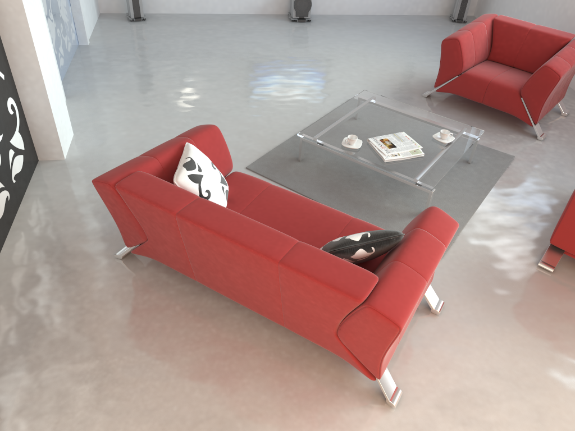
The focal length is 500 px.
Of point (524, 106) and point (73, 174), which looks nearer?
point (73, 174)

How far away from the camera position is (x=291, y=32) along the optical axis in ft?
21.7

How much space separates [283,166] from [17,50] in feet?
6.85

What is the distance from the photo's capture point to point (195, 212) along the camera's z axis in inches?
96.1

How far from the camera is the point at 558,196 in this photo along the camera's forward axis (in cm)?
401

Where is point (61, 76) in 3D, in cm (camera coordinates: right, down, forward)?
(-232, -142, 510)

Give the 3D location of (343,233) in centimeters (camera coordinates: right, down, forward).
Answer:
(33, 11, 290)

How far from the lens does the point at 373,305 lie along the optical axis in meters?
2.05

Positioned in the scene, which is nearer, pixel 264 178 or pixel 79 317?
pixel 79 317

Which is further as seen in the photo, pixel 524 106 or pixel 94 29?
pixel 94 29

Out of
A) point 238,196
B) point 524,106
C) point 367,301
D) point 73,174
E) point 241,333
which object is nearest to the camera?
point 367,301

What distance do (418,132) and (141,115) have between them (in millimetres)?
2523

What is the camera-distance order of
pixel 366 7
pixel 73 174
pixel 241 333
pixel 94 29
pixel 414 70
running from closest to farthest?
pixel 241 333
pixel 73 174
pixel 414 70
pixel 94 29
pixel 366 7

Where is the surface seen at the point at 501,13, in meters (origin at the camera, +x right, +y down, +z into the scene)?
(2.99, -2.82, 6.94)

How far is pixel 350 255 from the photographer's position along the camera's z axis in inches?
93.4

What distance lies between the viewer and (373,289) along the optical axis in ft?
7.05

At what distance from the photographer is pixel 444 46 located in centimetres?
489

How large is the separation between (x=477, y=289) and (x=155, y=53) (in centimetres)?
452

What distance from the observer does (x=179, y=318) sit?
112 inches

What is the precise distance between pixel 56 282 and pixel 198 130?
4.15ft

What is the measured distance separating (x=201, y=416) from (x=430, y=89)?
14.3ft

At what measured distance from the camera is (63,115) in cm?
405

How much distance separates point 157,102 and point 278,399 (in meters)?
3.36
